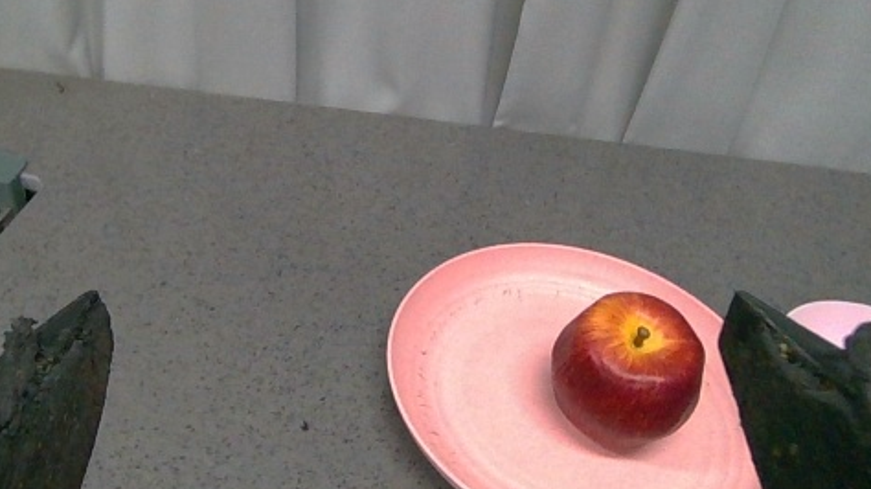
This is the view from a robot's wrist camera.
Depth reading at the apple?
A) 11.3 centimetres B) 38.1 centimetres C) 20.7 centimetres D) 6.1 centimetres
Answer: B)
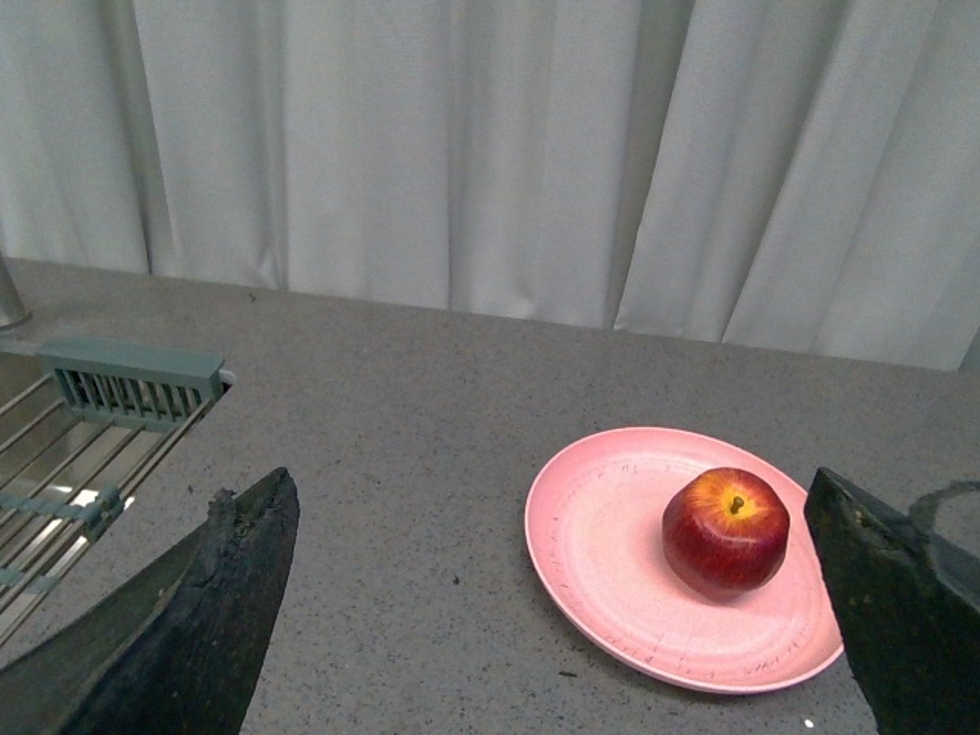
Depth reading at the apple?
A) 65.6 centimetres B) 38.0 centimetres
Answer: B)
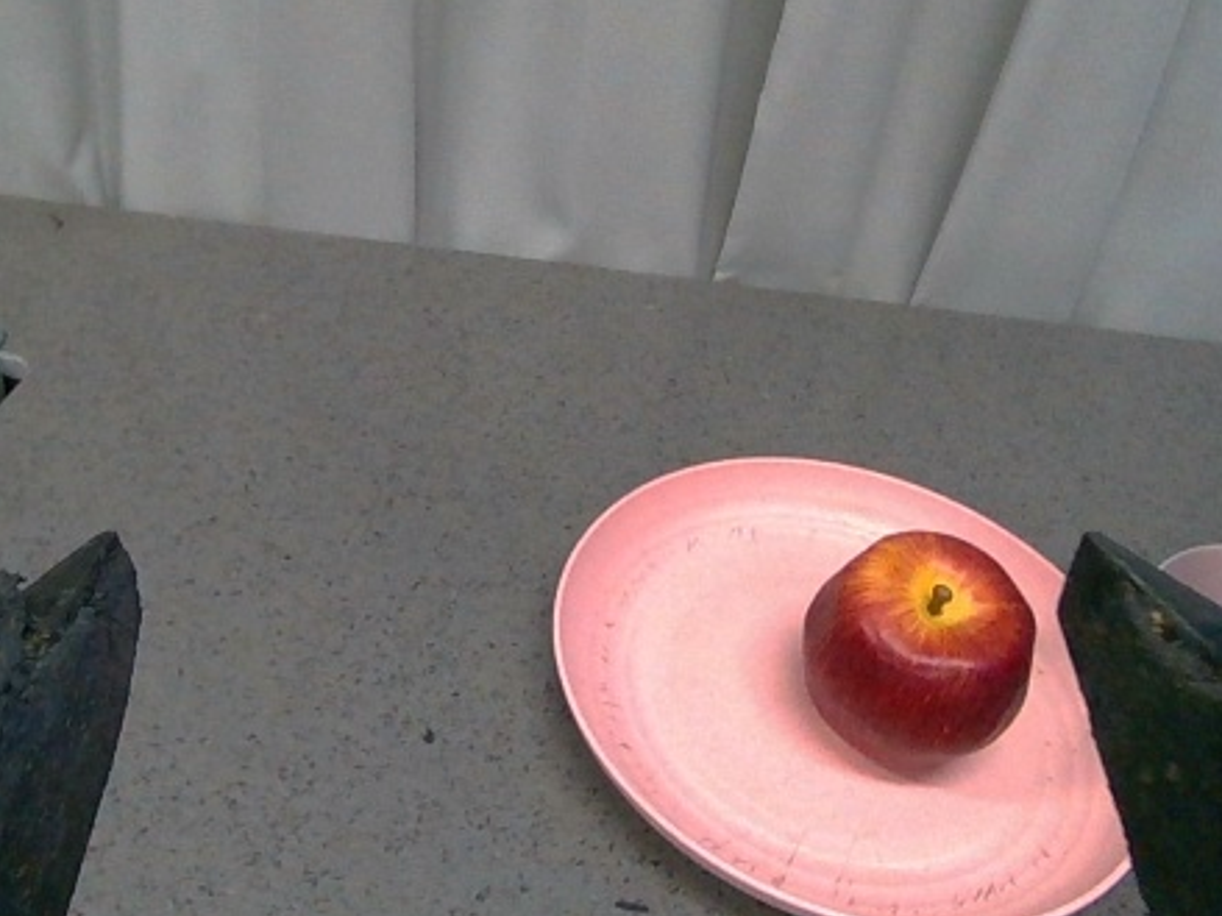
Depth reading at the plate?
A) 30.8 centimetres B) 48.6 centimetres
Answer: B)
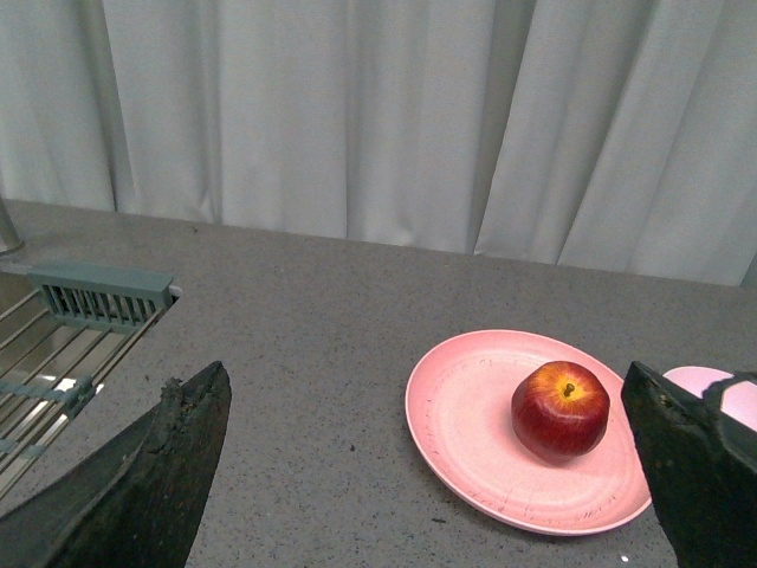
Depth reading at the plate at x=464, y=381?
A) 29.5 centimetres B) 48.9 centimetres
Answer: B)
